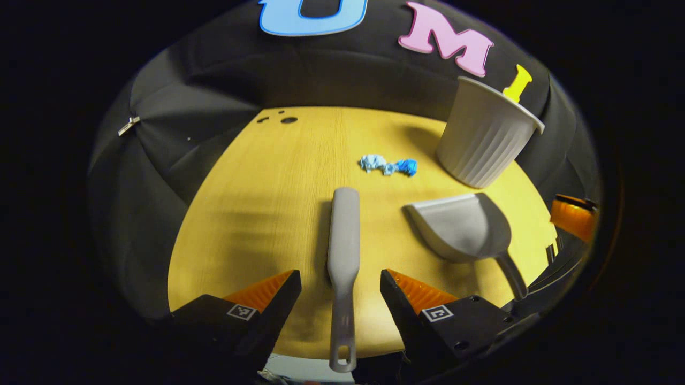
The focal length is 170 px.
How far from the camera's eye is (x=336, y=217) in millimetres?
195

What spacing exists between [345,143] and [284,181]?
0.621ft

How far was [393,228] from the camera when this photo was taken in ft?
0.84

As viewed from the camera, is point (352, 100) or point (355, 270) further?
point (352, 100)

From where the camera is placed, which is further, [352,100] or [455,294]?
[352,100]

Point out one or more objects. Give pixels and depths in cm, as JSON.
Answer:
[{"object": "yellow desktop", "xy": [256, 203], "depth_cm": 26.7}, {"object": "grey small broom", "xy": [343, 256], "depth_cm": 16.2}, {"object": "dustpan", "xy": [463, 227], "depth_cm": 25.4}]

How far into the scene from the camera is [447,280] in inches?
7.58

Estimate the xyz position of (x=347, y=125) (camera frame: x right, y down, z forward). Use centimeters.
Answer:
(1.7, -23.5, 46.7)

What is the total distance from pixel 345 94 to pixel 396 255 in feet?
1.81

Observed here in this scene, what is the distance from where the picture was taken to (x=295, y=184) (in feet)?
0.99

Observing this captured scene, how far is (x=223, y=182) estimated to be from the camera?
0.956 feet

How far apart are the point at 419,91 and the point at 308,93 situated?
1.251 feet

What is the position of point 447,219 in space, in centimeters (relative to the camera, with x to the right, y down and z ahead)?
(19.0, 4.9, 26.5)

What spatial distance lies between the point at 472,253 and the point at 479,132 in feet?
0.84

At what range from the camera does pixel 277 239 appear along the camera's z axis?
0.23 meters

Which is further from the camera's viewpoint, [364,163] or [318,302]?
[364,163]

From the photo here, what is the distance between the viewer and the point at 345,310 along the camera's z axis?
11.7 cm

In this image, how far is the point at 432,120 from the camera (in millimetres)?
586
